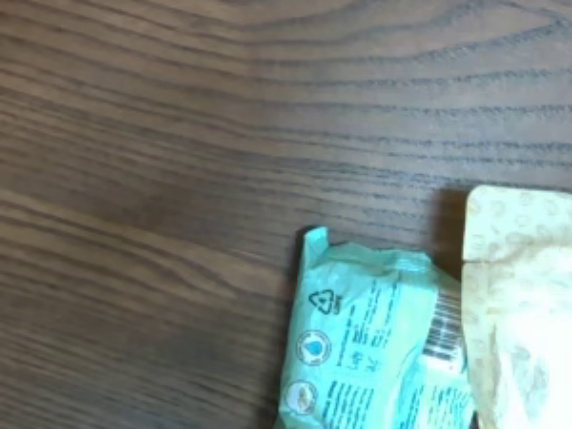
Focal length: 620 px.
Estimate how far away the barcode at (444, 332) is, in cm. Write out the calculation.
Real size: about 2.5 cm
Endpoints: (444, 290), (444, 359)
Size in pixels = 359 - 290 = 69 px
Depth = focal length * real size / size in pixels = 620 * 2.5 / 69 = 22.5 cm
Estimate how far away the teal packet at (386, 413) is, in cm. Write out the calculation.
Real size: about 7.0 cm
Endpoints: (280, 393), (465, 428)
Size in pixels = sqrt((465 - 280)^2 + (428 - 393)^2) = 188 px
Depth = focal length * real size / size in pixels = 620 * 7.0 / 188 = 23.1 cm
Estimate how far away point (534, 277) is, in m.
0.203
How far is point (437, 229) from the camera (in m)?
0.245
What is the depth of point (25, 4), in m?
0.248
